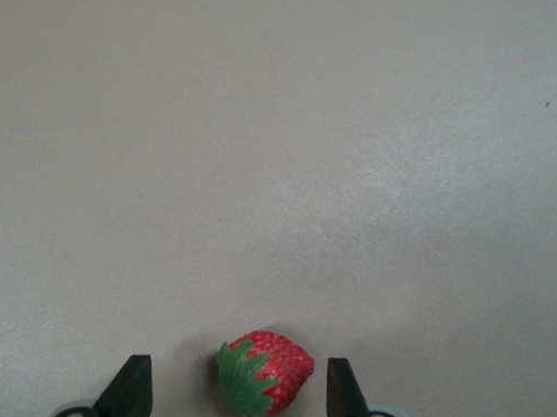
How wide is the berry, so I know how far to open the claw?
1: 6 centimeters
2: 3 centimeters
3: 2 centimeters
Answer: 2
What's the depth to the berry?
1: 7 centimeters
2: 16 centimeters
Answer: 2
